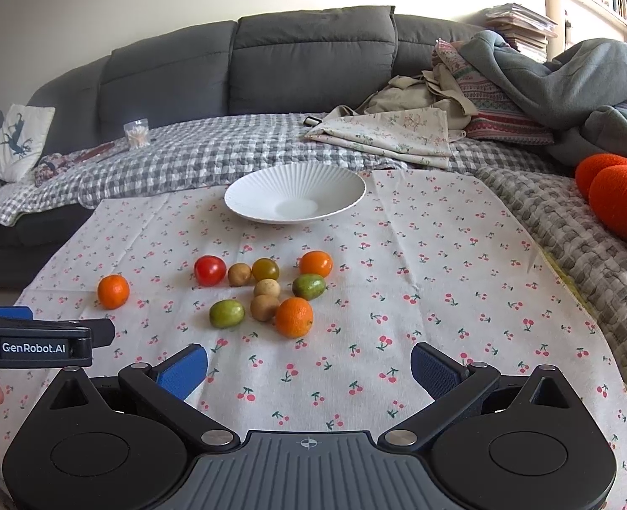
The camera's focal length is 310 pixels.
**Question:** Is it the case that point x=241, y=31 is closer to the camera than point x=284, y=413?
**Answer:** no

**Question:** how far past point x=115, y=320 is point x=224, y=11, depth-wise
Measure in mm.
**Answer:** approximately 685 millimetres

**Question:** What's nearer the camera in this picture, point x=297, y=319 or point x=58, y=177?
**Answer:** point x=297, y=319

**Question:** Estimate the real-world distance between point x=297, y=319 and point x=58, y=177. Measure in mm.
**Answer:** approximately 897 millimetres

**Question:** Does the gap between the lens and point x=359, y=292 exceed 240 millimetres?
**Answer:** yes

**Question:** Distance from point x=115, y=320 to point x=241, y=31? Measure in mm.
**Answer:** approximately 1137 millimetres

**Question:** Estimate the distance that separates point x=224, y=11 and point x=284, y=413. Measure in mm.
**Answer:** approximately 1438 millimetres

